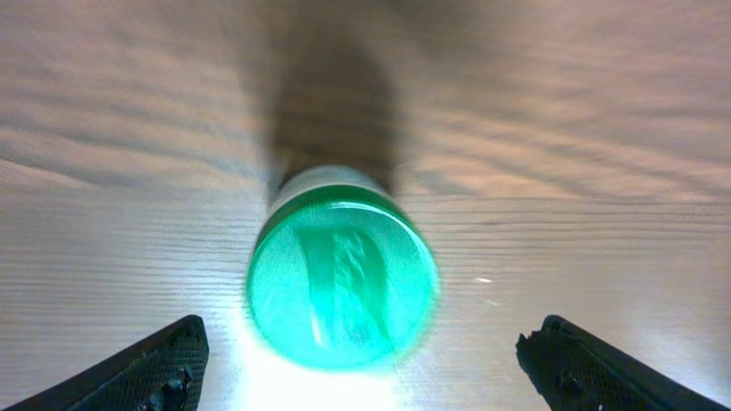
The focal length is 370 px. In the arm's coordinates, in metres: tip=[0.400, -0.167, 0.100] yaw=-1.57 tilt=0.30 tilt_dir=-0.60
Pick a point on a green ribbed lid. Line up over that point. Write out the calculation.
Green ribbed lid: at (344, 281)
Going straight down, the gripper lands at: (350, 288)
Offset right in the image ≈ -0.002 m
Offset up in the image ≈ 0.003 m
Image right, in the arm's axes = (cos(yaw), sin(yaw)) = (cos(-1.57), sin(-1.57)) = (0.001, -1.000)
Image up, in the arm's axes = (-sin(yaw), cos(yaw)) = (1.000, 0.001)
Move = offset right × image right + offset up × image up = -0.002 × (0.001, -1.000) + 0.003 × (1.000, 0.001) = (0.003, 0.002) m
New position = tip + move = (0.400, -0.167) + (0.003, 0.002) = (0.403, -0.165) m
Distance to move = √(0.003² + 0.002²) = 0.004 m
Already lined up (within 0.02 m)? 0.004 < 0.02, so yes
